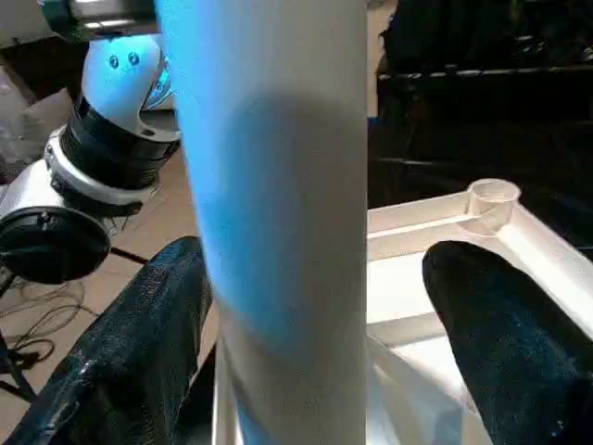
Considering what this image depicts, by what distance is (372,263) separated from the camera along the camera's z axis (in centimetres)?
40.5

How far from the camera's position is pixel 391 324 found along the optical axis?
1.054ft

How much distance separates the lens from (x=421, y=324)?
31.8cm

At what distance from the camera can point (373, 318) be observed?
0.339 meters

